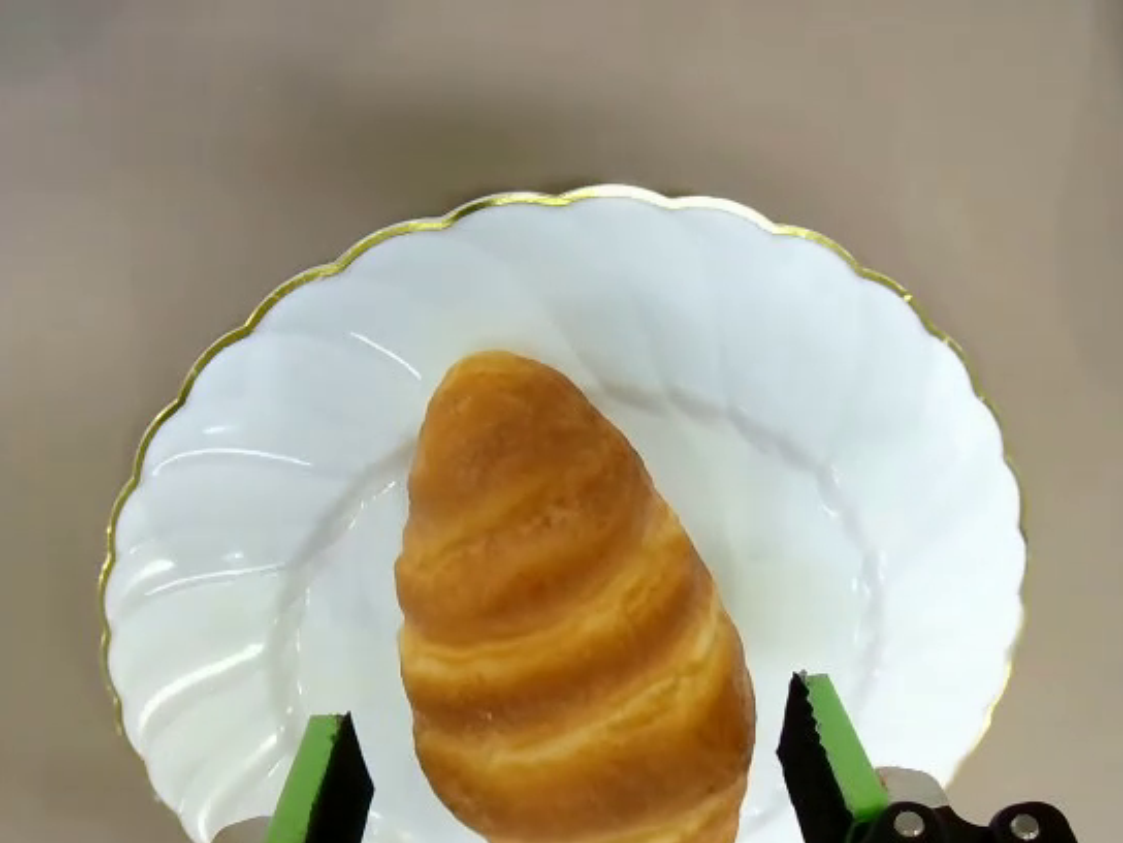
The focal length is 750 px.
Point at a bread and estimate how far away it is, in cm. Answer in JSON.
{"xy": [566, 635], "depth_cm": 12.3}
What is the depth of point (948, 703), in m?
0.17
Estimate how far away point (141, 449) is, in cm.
13.6
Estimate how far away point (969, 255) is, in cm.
13.8
